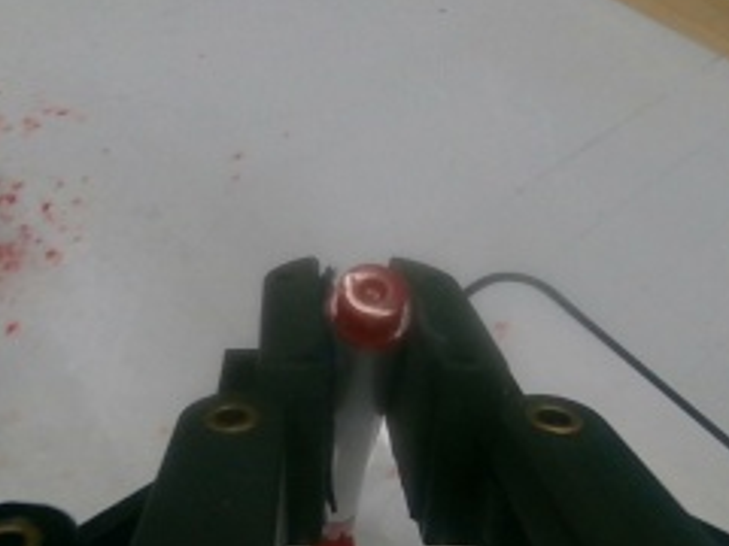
**In this picture, how far from the camera is the spot at x=50, y=447 (millimetres)?**
~184 mm

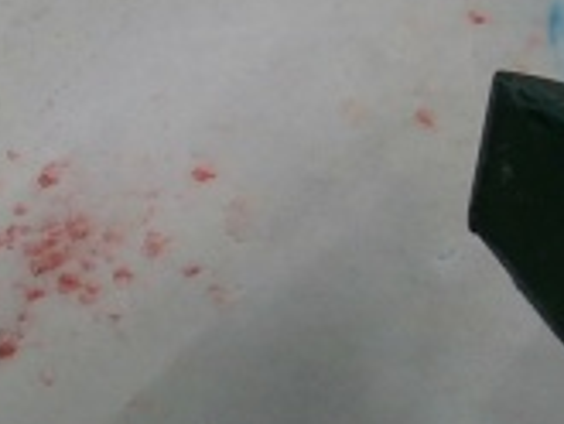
**In this picture, how far from the camera is the spot at x=29, y=206 (millimetres)?**
~145 mm

